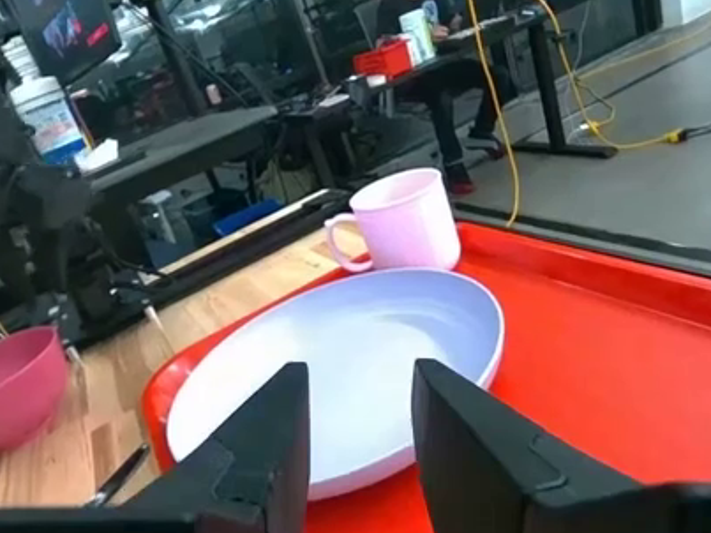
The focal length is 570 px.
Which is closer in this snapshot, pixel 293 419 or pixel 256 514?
pixel 256 514

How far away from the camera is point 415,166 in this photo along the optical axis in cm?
355.8

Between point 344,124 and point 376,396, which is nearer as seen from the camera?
point 376,396

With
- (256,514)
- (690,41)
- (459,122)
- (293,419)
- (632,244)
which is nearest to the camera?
(256,514)

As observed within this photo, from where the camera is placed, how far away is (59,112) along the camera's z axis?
1.197 m

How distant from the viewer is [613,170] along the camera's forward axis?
291.0 centimetres

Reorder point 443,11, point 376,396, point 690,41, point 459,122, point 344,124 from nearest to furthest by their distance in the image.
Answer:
point 376,396, point 344,124, point 443,11, point 459,122, point 690,41

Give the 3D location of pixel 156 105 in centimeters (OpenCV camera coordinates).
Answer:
(-114.8, -92.6, 322.0)

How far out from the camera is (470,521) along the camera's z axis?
7.6 cm

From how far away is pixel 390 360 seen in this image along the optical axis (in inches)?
17.31

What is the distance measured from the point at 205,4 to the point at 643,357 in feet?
12.032

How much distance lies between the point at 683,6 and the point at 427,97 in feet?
9.109

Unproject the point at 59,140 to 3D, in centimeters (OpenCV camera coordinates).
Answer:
(-63.7, -27.1, 118.0)

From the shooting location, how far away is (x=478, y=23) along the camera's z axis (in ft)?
9.070

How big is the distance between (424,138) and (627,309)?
3487mm

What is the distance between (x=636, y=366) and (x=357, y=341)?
0.207 metres

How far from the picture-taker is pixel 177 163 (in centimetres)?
103.1

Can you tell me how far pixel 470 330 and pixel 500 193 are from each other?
2840 millimetres

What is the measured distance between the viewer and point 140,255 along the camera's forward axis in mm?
1023

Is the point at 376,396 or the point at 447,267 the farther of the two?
the point at 447,267

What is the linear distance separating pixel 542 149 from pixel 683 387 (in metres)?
3.384

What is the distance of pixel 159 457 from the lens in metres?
0.399

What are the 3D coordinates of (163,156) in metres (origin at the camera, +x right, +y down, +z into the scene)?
(-0.359, -0.205, 1.043)
